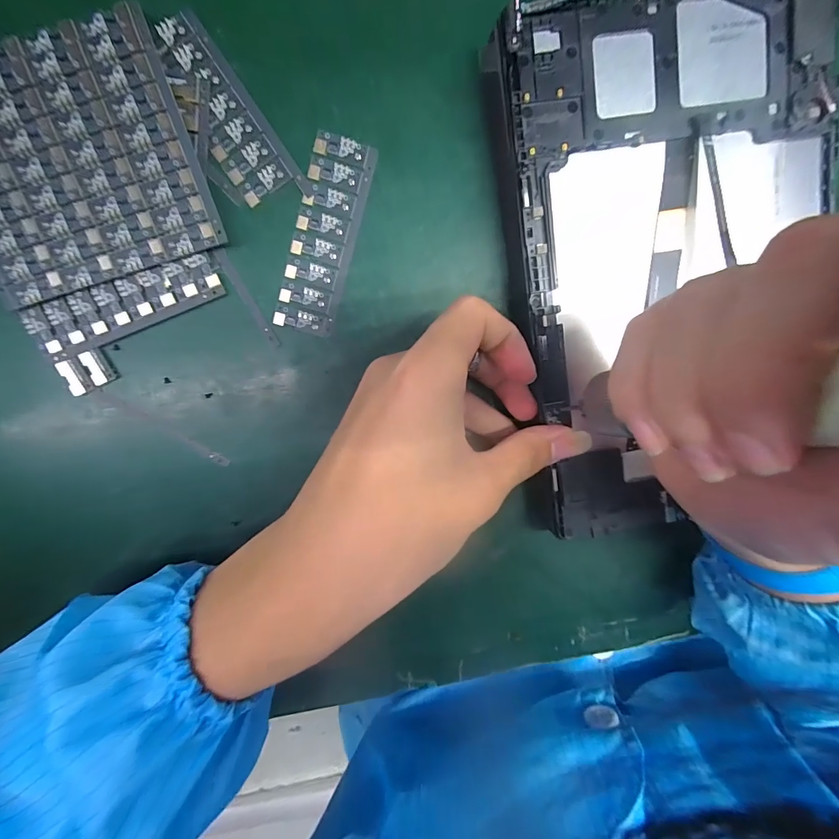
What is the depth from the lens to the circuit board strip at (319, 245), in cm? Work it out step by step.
Opposite edges: (349, 138), (303, 331)
True size across the view ~ 10.1 cm
Size in the image = sqrt((349 - 303)**2 + (331 - 138)**2) = 198 px
Focal length ~ 380 px
Depth = focal length * true size / size in the image = 380 * 10.1 / 198 = 19.4 cm
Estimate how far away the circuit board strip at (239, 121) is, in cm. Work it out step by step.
Opposite edges: (154, 23), (269, 194)
True size across the view ~ 9.9 cm
Size in the image = sqrt((269 - 154)**2 + (194 - 23)**2) = 206 px
Depth = focal length * true size / size in the image = 380 * 9.9 / 206 = 18.3 cm
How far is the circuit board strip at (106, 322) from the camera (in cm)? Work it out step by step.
Opposite edges: (43, 351), (225, 289)
True size across the view ~ 9.6 cm
Size in the image = sqrt((225 - 43)**2 + (351 - 289)**2) = 192 px
Depth = focal length * true size / size in the image = 380 * 9.6 / 192 = 19.0 cm
